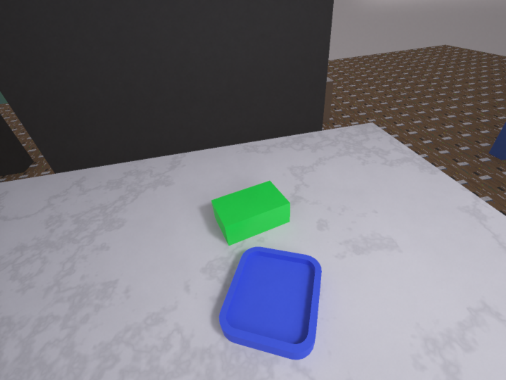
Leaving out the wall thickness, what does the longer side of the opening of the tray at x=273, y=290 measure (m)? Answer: 0.088
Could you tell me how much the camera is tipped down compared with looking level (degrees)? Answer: 38
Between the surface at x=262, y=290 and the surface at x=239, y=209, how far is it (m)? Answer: 0.104
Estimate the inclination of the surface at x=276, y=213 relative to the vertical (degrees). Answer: 0
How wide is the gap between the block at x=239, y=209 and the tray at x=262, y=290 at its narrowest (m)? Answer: 0.028
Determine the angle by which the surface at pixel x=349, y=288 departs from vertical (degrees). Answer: 90
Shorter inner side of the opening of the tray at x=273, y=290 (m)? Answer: 0.076
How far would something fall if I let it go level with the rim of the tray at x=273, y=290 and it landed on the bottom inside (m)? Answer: 0.008
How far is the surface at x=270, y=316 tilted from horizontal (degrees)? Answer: 0
